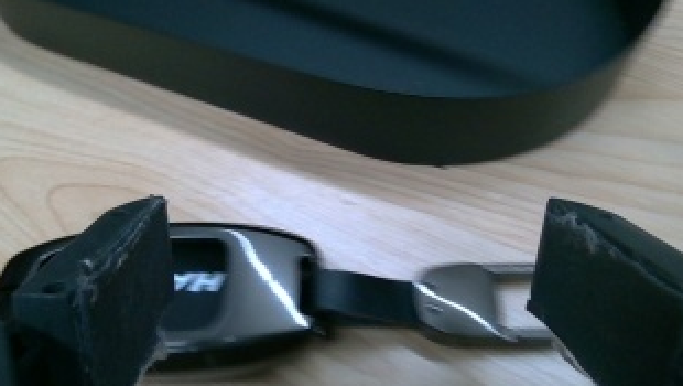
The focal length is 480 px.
- Any car key fob in view? Format: JSON
- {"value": true}
- Which is farther away in this picture, the spot at (600, 256) or the spot at (333, 153)? Format: JSON
- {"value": "spot at (333, 153)"}
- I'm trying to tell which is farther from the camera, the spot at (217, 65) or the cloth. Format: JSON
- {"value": null}
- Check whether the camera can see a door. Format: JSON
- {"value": false}
- Where in the image can you see the metal clasp? Format: JSON
- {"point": [461, 307]}
